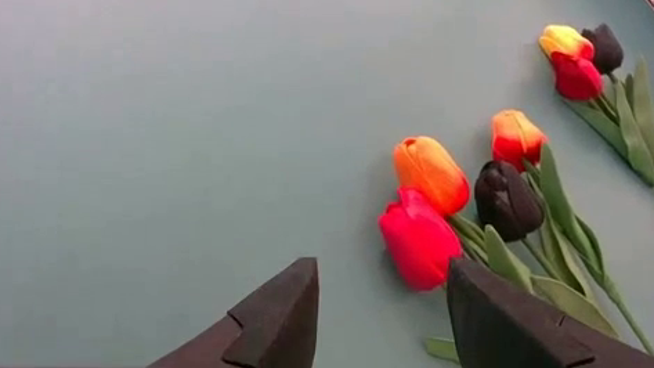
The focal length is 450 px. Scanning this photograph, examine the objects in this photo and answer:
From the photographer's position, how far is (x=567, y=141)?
345 millimetres

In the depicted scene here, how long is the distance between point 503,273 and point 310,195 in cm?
10.8

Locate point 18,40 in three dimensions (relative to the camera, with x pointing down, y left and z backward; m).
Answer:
(-0.059, 0.128, -0.192)

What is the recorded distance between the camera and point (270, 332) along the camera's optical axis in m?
0.067

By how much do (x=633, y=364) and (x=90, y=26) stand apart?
0.233 meters

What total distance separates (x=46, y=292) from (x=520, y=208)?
0.222 meters

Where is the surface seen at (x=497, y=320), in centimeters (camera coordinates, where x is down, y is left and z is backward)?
(2.4, -3.0, -7.6)

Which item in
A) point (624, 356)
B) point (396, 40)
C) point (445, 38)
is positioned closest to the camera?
point (624, 356)

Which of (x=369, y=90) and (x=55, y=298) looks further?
(x=369, y=90)

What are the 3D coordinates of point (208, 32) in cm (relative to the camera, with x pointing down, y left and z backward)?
(-7.8, 6.1, -23.7)

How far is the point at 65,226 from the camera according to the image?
169mm

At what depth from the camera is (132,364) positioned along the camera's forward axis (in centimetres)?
15.8

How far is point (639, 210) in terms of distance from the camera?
1.145ft

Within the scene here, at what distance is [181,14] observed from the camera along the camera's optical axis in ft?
0.770

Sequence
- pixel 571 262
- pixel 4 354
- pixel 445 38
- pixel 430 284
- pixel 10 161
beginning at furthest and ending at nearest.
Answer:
pixel 445 38 → pixel 571 262 → pixel 430 284 → pixel 10 161 → pixel 4 354

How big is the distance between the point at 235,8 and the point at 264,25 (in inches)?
0.69

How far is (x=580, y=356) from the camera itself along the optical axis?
5.9 centimetres

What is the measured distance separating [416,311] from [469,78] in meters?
0.184

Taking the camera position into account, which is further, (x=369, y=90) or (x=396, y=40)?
(x=396, y=40)

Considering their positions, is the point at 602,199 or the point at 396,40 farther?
the point at 602,199

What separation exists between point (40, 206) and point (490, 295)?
0.529 ft

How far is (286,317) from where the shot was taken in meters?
0.071

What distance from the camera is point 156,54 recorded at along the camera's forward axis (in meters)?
0.218
